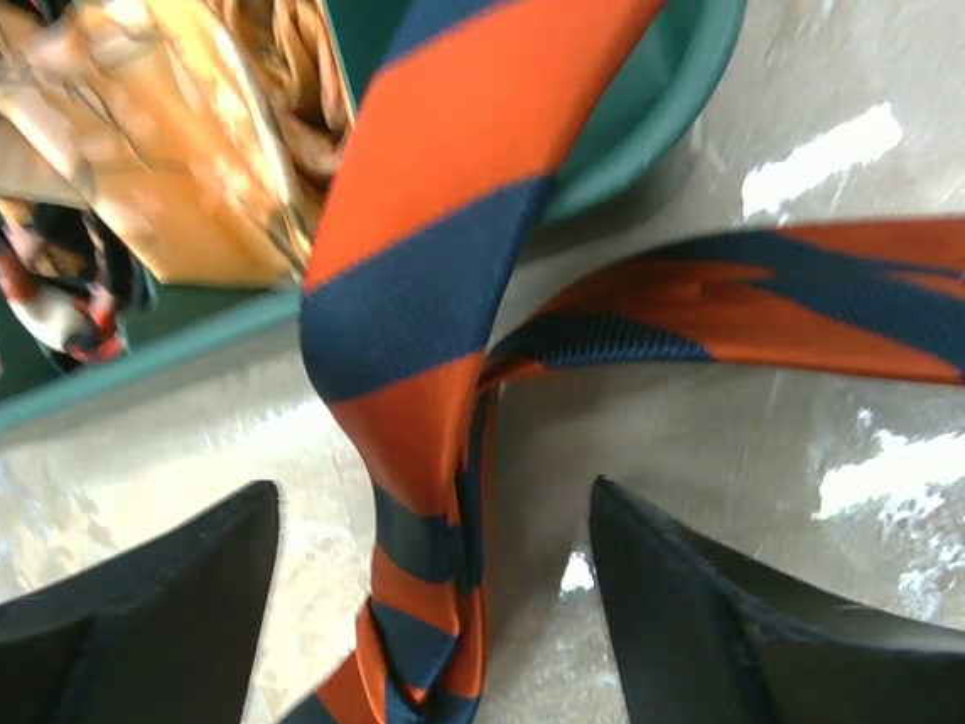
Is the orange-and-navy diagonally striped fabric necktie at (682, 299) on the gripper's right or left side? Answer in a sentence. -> With the gripper as reference, the orange-and-navy diagonally striped fabric necktie at (682, 299) sits to the right.
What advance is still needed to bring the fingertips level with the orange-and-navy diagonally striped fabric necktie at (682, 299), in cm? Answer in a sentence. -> The approach-axis offset between the TCP and the orange-and-navy diagonally striped fabric necktie at (682, 299) is 3.1cm.
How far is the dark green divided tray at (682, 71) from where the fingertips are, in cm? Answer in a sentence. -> The gap from the gripper tips to the dark green divided tray at (682, 71) is around 9.6cm.
